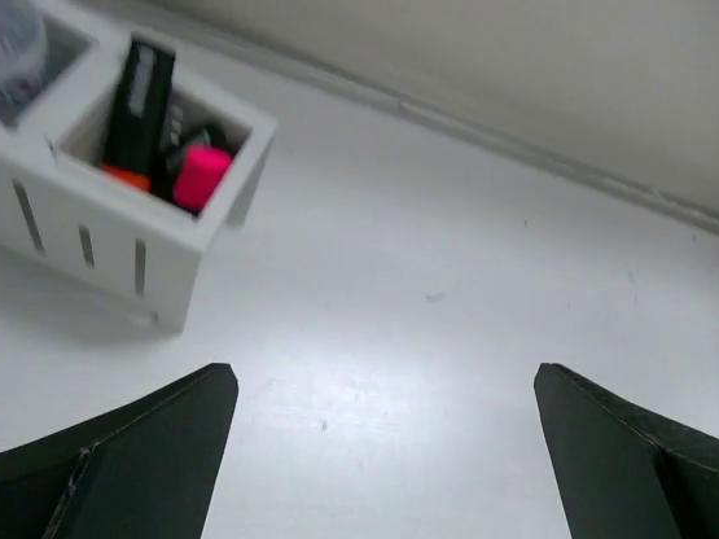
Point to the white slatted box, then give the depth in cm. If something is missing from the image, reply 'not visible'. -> column 115, row 253, 29.4 cm
